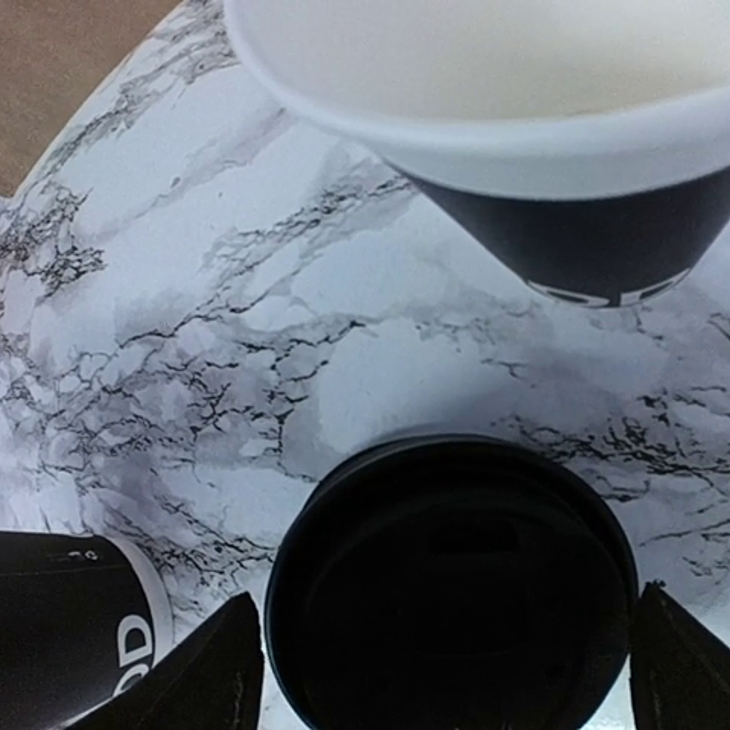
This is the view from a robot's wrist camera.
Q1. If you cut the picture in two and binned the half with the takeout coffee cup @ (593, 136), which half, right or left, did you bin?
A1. Right

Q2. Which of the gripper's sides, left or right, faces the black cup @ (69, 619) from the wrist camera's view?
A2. Left

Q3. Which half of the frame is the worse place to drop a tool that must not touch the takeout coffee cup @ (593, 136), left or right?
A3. Right

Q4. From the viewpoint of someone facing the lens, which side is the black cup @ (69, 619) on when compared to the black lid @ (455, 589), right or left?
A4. Right

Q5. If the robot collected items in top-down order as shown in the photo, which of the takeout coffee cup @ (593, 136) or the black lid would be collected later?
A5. The black lid

